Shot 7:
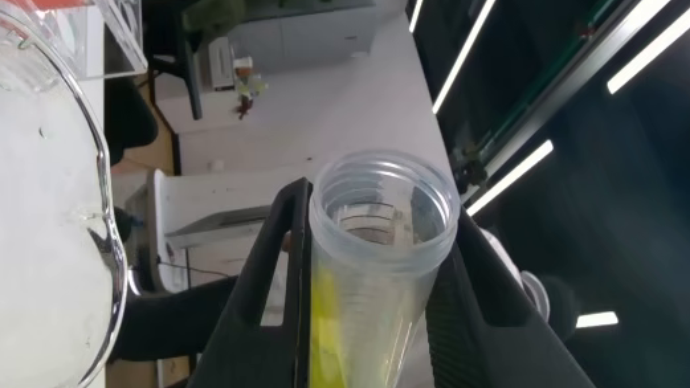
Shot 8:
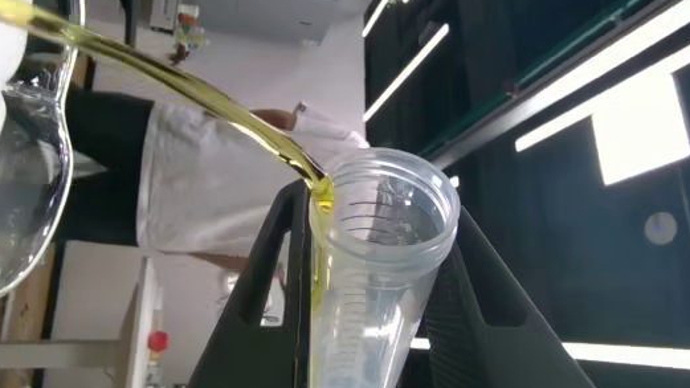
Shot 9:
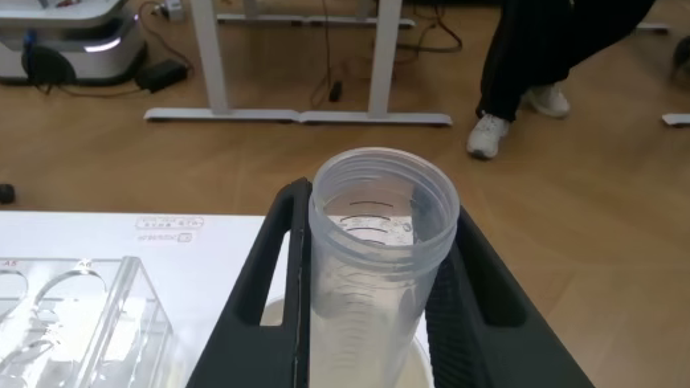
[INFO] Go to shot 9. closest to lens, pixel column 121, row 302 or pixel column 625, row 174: pixel column 121, row 302
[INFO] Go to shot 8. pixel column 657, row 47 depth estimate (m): 2.73
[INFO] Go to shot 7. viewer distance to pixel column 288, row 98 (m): 3.60
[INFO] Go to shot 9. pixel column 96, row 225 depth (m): 0.31
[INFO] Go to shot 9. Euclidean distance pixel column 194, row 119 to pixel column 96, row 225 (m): 1.42
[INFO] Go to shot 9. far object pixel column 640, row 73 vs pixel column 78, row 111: pixel column 640, row 73
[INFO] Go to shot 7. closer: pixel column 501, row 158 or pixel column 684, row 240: pixel column 684, row 240
